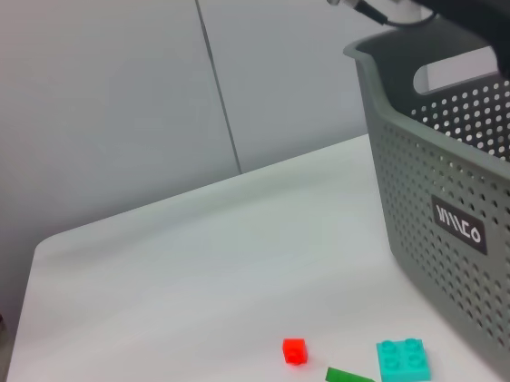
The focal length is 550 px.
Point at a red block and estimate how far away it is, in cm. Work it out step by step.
Position in the image: (294, 350)
Edge pixels: (283, 352), (307, 352)
Apparent size = 307 - 283 = 24 px
Physical size ≈ 1.7 cm
Distance from the camera = focal length · physical size / apparent size = 550 · 1.7 / 24 = 39.0 cm
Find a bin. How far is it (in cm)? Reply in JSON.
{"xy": [439, 161], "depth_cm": 33.8}
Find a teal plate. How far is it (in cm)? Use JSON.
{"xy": [402, 360], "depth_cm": 37.7}
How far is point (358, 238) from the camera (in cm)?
55.2
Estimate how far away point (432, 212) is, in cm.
37.2
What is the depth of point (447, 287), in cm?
38.0
